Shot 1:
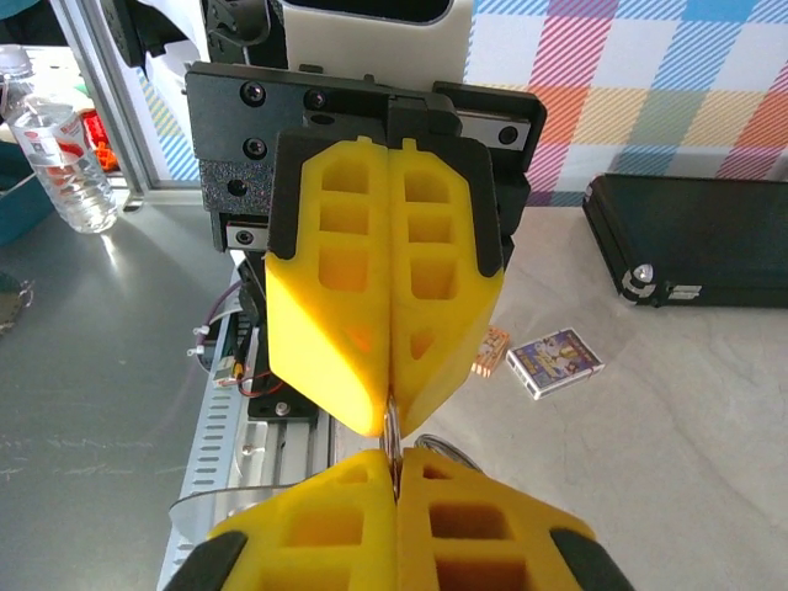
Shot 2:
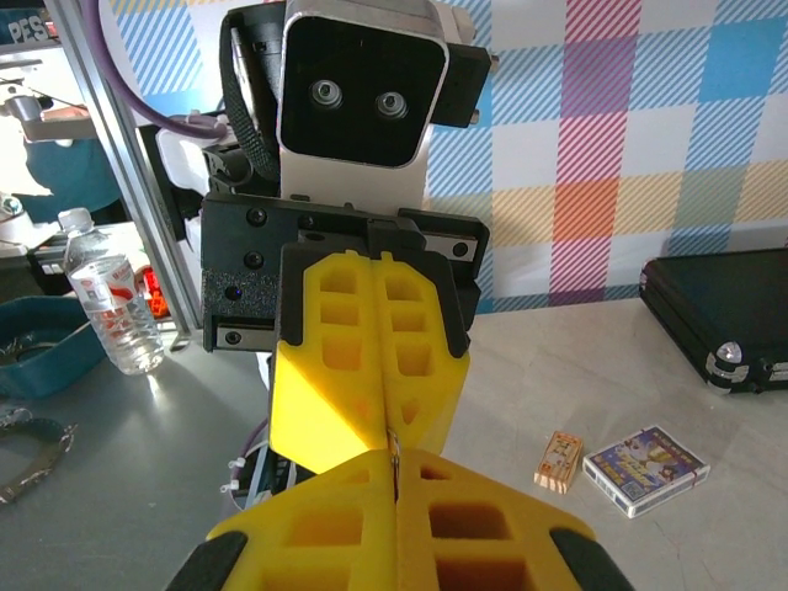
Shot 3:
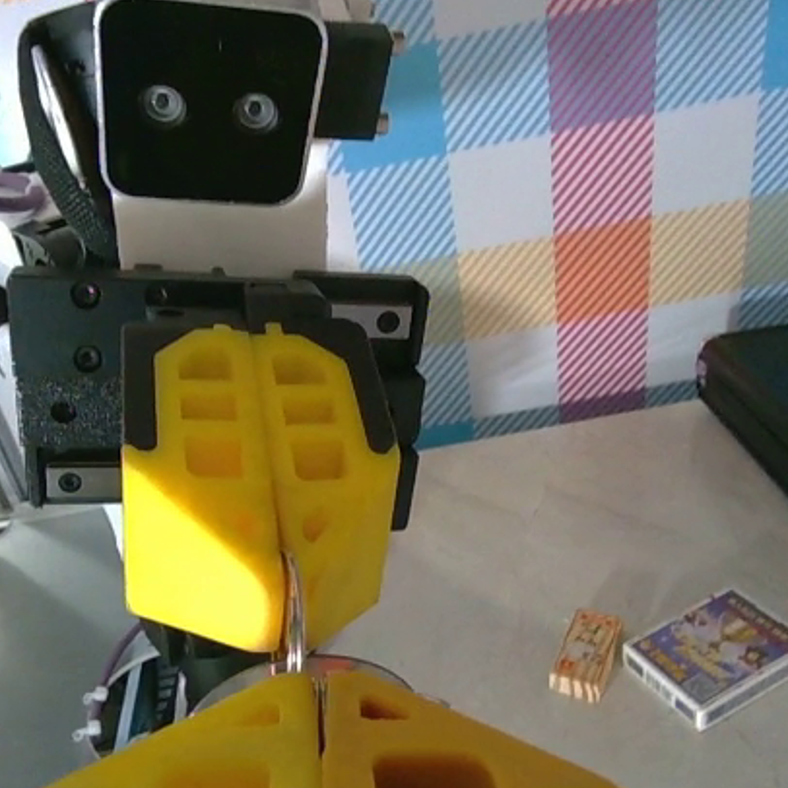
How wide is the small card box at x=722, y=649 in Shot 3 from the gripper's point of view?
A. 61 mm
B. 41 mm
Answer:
A
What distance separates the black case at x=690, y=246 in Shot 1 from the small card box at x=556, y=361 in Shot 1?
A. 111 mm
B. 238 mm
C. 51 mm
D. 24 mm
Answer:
B
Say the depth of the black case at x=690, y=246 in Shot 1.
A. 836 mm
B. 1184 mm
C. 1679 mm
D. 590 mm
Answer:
D
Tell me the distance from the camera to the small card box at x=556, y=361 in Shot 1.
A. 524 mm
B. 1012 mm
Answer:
A
